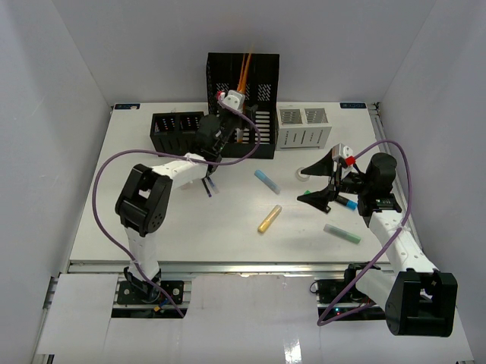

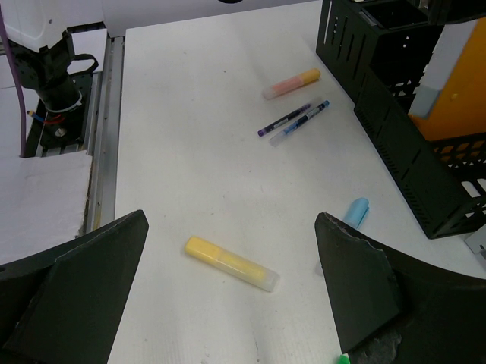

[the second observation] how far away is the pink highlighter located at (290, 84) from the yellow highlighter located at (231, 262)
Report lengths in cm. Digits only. 35.4
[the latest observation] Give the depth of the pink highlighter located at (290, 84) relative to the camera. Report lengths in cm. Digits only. 54.6
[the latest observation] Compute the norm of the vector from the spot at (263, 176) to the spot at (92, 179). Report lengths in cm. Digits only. 26.4
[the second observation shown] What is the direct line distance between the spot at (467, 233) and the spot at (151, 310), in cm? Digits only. 39.6
